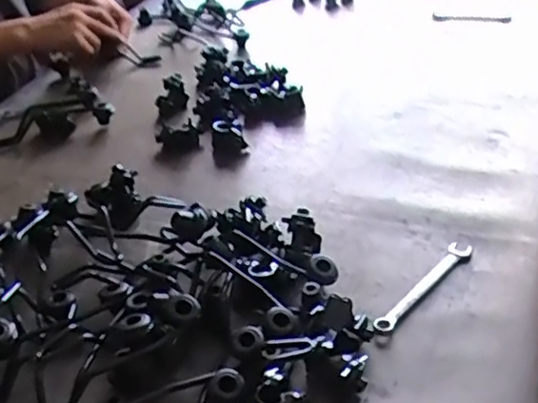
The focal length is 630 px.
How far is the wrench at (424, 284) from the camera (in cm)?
68.6
